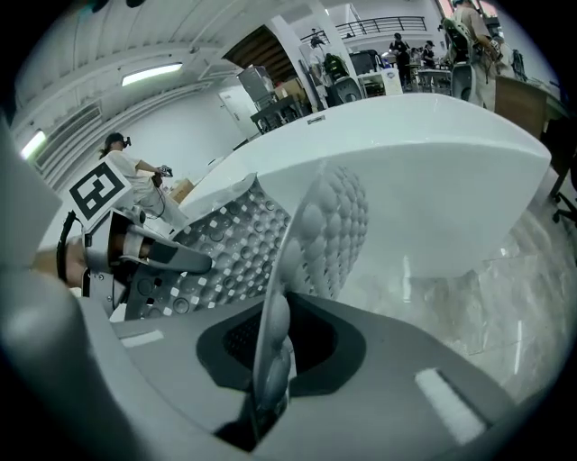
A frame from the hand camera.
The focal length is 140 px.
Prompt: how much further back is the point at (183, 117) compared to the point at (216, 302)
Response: approx. 2.18 m

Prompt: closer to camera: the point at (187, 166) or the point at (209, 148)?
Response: the point at (187, 166)

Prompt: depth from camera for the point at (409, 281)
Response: approx. 0.44 m

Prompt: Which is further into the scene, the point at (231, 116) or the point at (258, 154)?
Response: the point at (231, 116)

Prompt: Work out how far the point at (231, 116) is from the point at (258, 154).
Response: approx. 4.34 m

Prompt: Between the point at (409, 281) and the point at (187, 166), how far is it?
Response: approx. 4.05 m

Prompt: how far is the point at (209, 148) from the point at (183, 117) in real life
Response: approx. 1.09 m

